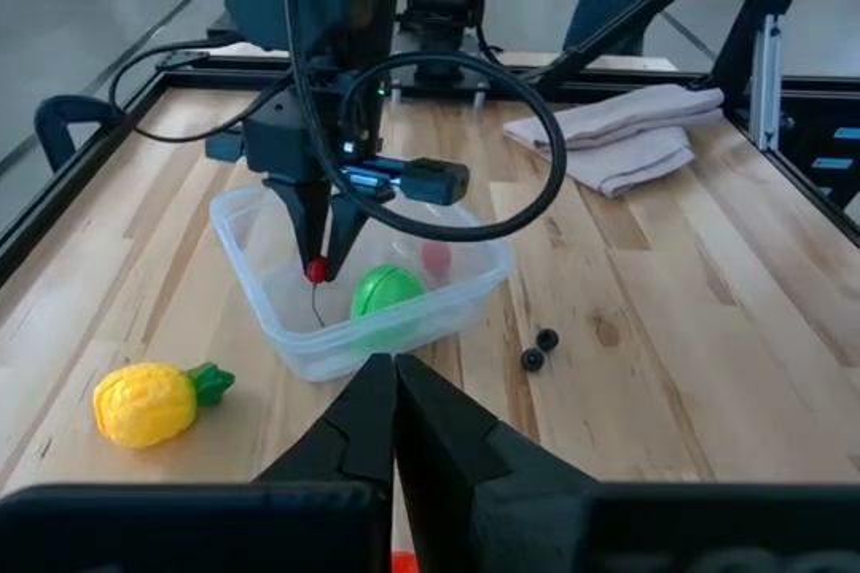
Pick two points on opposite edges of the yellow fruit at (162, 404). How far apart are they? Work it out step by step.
True span ≈ 4.3 cm
Edge pixels: (162, 365), (162, 440)
Apparent span = 440 - 365 = 75 px
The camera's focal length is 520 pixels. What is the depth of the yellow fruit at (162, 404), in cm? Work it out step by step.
Distance = focal length × true span / apparent span = 520 × 4.3 / 75 = 29.8 cm
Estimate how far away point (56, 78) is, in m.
3.17
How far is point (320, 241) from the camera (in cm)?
34.6
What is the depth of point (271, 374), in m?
0.35
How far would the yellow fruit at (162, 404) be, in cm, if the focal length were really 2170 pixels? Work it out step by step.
Distance = focal length × true span / apparent span = 2170 × 4.3 / 75 = 124.4 cm
